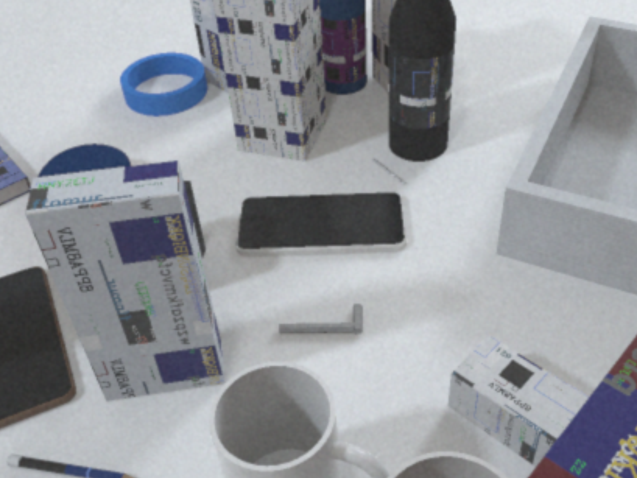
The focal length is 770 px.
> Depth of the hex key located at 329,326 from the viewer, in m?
0.598 m.
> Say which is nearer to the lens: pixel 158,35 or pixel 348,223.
Pixel 348,223.
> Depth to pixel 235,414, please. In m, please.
0.474 m.
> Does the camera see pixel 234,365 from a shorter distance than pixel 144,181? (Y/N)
N.
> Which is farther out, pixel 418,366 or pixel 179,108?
Pixel 179,108.
